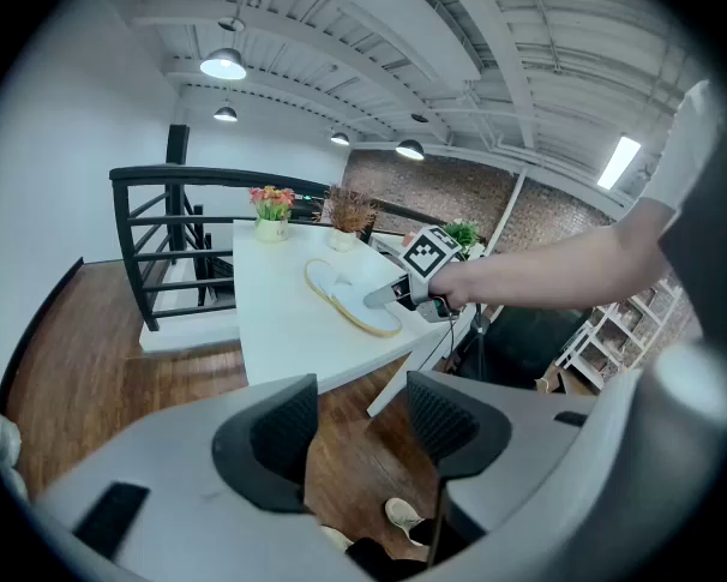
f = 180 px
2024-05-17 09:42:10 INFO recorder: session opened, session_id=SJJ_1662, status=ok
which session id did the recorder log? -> The recorder logged session id SJJ_1662.
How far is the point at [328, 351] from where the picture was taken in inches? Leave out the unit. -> 12.3
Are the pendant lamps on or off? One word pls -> On
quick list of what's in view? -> A white table with a pair of slippers and potted plants, a black railing, chairs, hanging lamps, a brick wall, a wood floor and a person's arm with a marker-tagged device.
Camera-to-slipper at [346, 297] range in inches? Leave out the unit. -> 16.5
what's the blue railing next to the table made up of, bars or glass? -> Bars, but the railing is black, not blue.
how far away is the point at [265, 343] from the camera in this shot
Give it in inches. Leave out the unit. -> 10.9
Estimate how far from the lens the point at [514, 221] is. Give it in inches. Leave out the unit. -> 126.1
